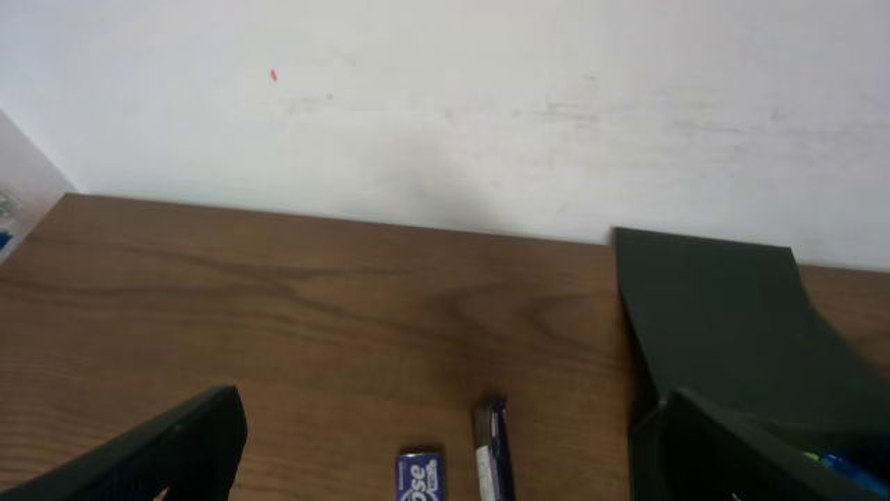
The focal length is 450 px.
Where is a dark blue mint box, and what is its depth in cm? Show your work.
Position in the image: (419, 466)
Edge pixels: (397, 476), (442, 476)
Size in pixels = 442 - 397 = 45 px
True size ≈ 3.7 cm
Depth = focal length · true size / size in pixels = 450 · 3.7 / 45 = 37.0 cm
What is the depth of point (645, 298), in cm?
46.4
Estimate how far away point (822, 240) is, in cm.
51.7
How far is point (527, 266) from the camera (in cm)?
51.1
